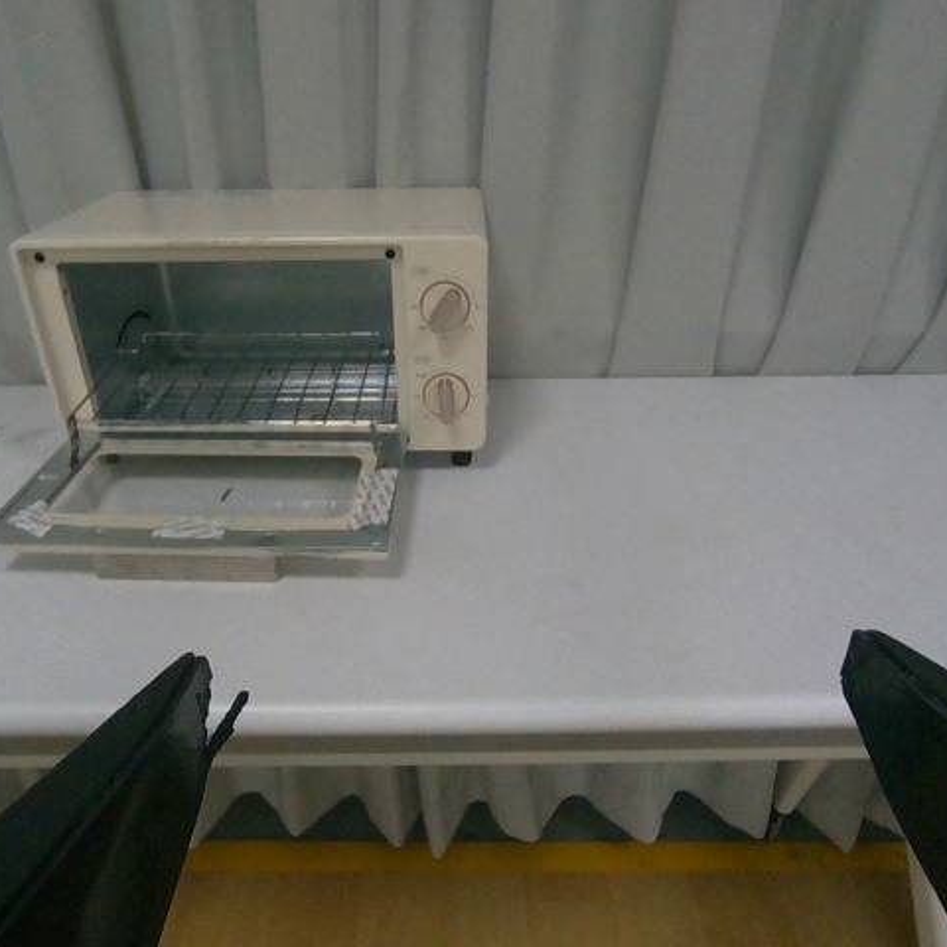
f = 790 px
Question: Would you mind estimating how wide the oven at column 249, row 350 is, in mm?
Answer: 347

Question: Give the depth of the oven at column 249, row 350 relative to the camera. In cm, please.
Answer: 77.1

